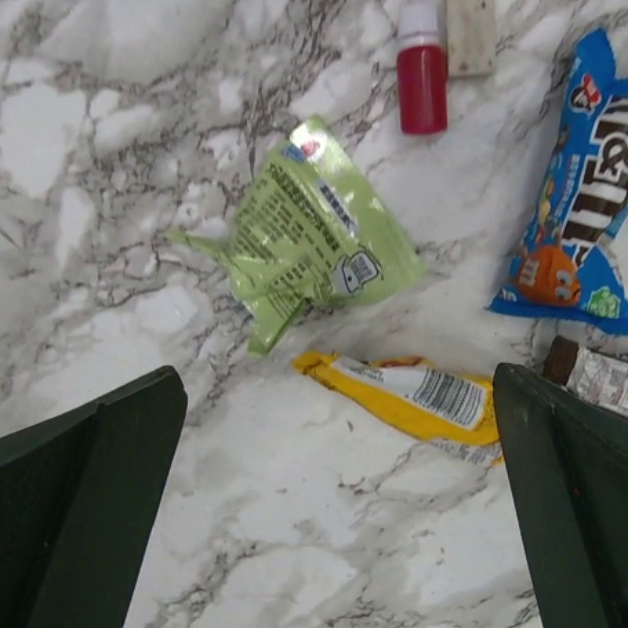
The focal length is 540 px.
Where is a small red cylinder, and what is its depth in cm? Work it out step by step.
Pixel: (421, 66)
Edges: (421, 44), (421, 134)
Size in pixels = 134 - 44 = 90 px
Actual size: about 3.5 cm
Distance = focal length * actual size / size in pixels = 540 * 3.5 / 90 = 21.0 cm
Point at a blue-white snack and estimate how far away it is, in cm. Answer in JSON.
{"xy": [617, 122], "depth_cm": 20.5}
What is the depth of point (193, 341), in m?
0.279
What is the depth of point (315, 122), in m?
0.247
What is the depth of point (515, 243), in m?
0.254
